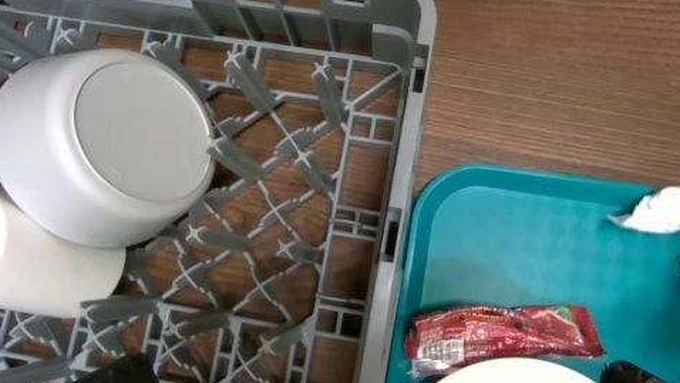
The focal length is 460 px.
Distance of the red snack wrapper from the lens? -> About 317 millimetres from the camera.
